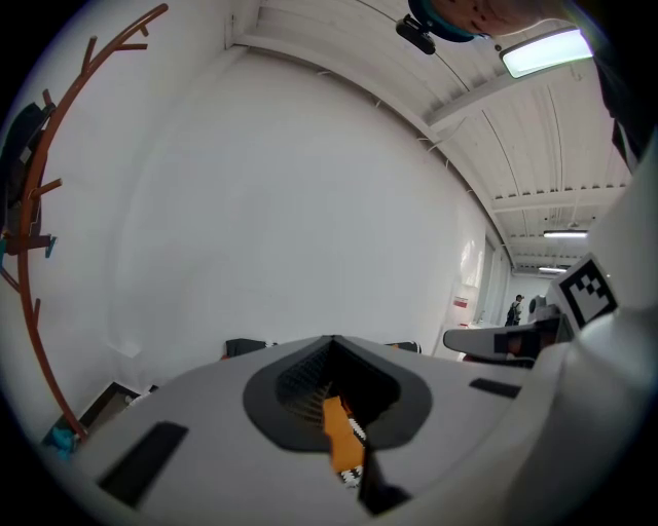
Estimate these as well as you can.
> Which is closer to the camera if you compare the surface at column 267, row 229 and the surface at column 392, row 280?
the surface at column 267, row 229
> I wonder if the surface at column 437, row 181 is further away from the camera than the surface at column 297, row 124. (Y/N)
Y
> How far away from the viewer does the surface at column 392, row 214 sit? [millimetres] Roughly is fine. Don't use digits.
one thousand forty-two millimetres
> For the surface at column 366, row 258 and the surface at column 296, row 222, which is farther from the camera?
the surface at column 366, row 258
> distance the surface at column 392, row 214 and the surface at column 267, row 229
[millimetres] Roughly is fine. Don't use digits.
eight hundred forty millimetres
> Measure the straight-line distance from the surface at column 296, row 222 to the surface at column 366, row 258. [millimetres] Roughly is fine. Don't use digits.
four hundred eighty-two millimetres
